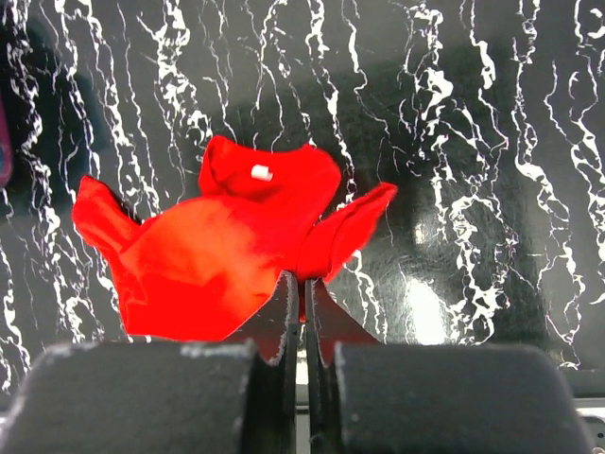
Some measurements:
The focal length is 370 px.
(1) Determine the distance from the small white label near x=262, y=172 to pixel x=134, y=191.
Solution: 212 mm
(2) What's the straight distance from pixel x=382, y=251 over to pixel x=504, y=218?
Solution: 143 mm
(3) Determine the distance from pixel x=585, y=88 to pixel x=230, y=81.
Solution: 413 mm
(4) How far would I have to move to get from pixel x=457, y=163 to pixel x=337, y=163 in a straight line?
Solution: 141 mm
(5) What's the camera depth reading for pixel x=585, y=88?
Solution: 388 mm
